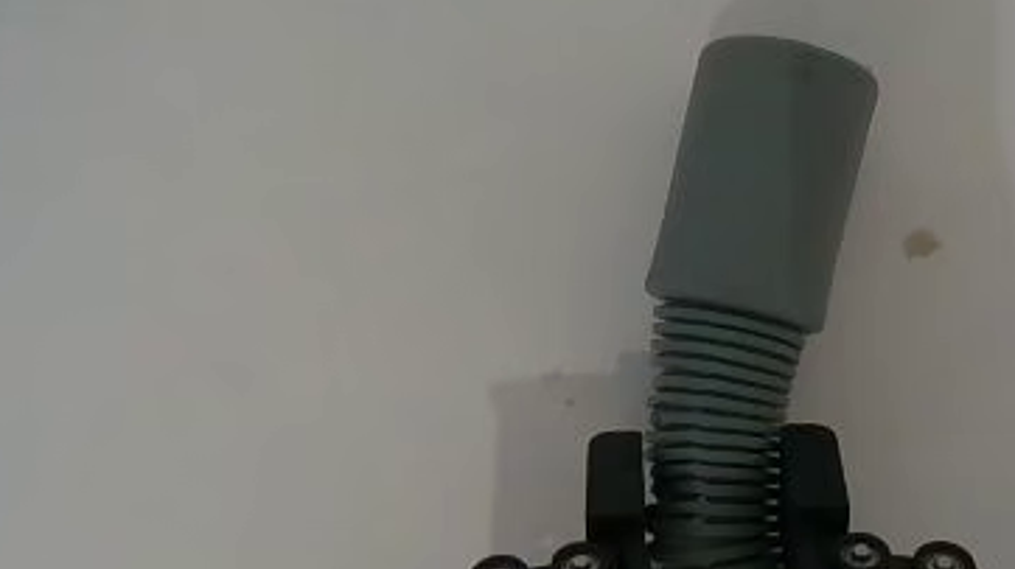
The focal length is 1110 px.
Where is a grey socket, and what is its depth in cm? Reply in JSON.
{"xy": [769, 172], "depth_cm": 17.0}
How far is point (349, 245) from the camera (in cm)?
18.6
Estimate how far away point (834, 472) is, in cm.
16.5
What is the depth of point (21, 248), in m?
0.19
